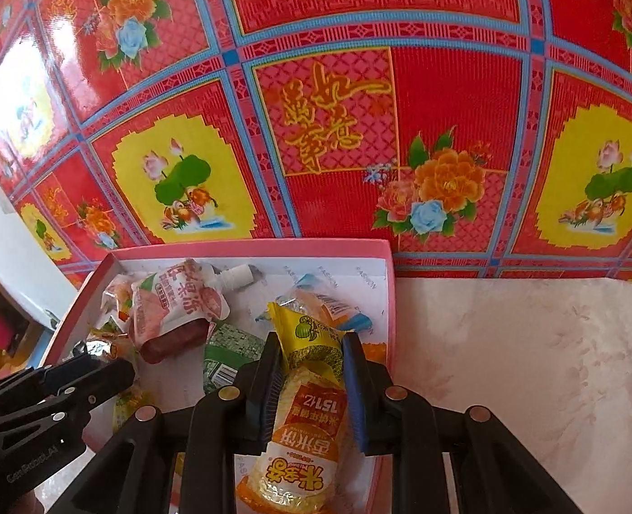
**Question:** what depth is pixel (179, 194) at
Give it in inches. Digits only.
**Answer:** 6.9

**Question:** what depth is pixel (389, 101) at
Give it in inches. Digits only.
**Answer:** 4.4

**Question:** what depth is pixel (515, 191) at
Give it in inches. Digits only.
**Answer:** 5.0

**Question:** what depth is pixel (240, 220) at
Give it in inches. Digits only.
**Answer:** 7.3

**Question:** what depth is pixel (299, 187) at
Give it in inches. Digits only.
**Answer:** 6.2

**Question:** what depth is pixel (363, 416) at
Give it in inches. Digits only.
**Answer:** 2.7

